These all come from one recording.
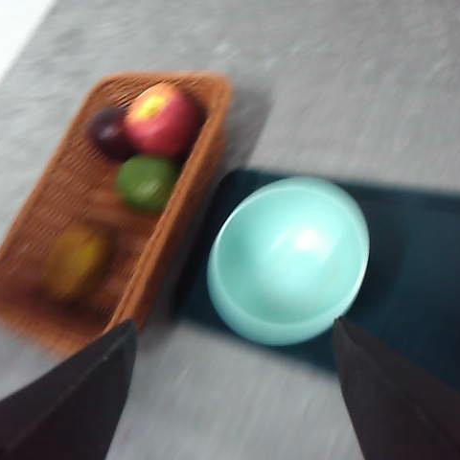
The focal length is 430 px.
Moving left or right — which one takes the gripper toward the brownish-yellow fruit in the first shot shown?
left
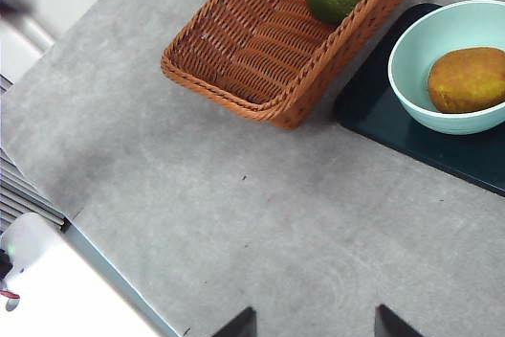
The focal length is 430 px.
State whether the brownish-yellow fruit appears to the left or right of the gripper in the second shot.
right
